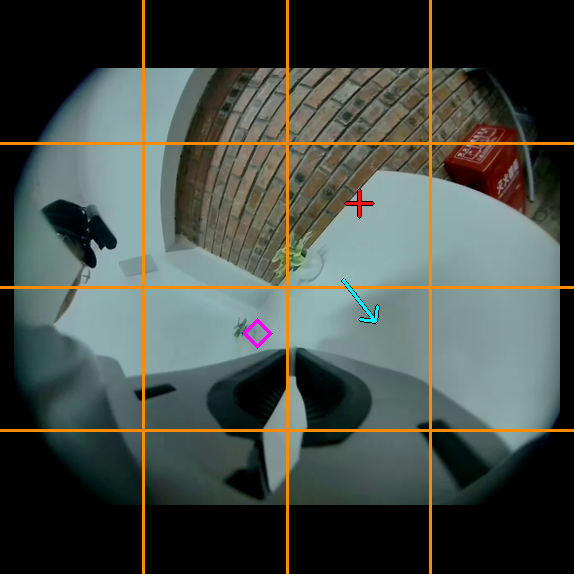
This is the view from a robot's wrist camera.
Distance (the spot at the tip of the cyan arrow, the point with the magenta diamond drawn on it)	45.9 centimeters
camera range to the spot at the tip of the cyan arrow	11.0 centimeters
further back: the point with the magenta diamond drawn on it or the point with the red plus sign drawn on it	the point with the magenta diamond drawn on it
